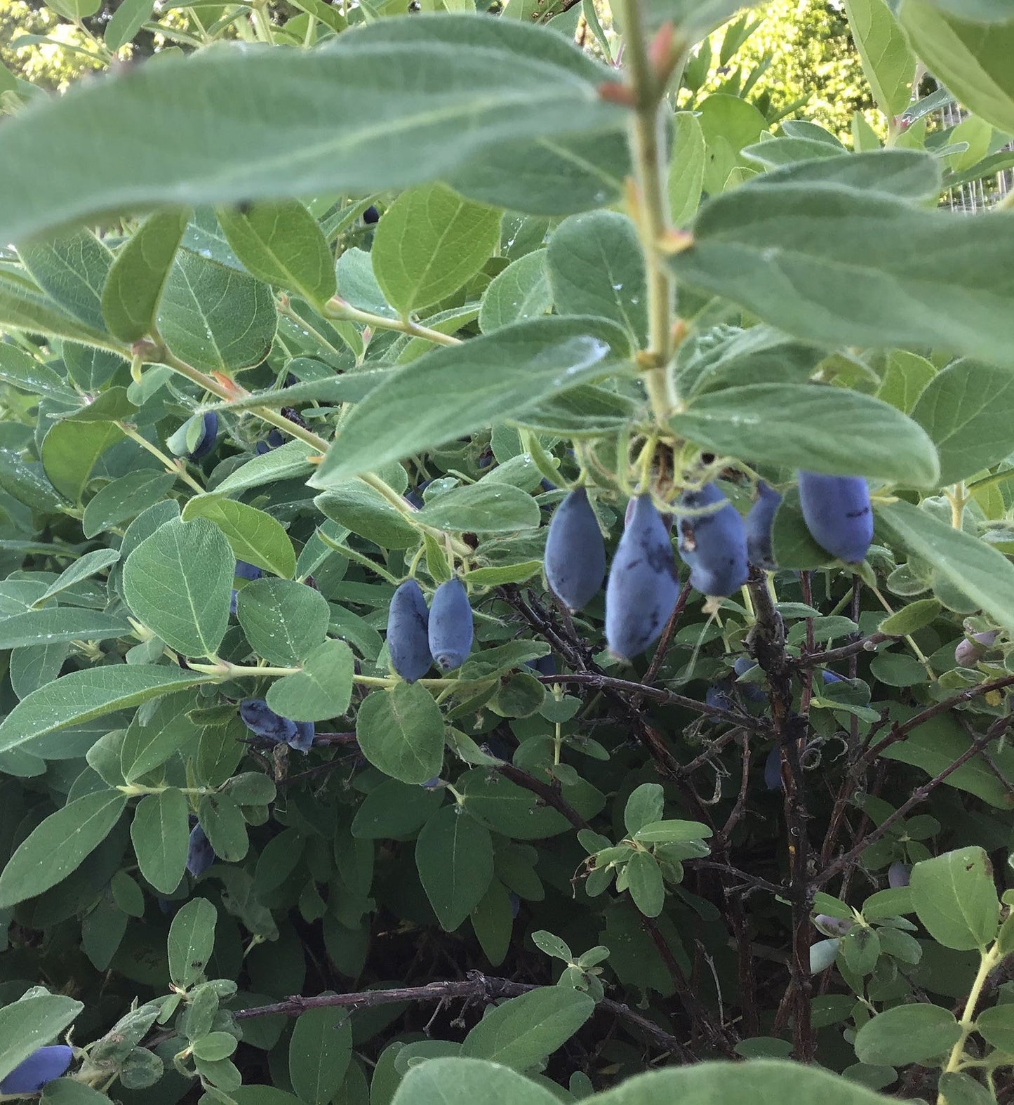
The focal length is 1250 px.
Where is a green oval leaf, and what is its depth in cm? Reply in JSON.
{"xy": [811, 432], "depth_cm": 15.4}
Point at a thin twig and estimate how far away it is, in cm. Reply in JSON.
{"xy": [451, 991], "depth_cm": 29.1}
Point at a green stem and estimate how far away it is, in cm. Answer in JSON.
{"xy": [256, 673], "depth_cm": 27.1}
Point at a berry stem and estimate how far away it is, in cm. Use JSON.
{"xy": [296, 433], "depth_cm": 22.8}
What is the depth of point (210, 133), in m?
0.12
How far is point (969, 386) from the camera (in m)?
0.20
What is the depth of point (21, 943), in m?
0.41
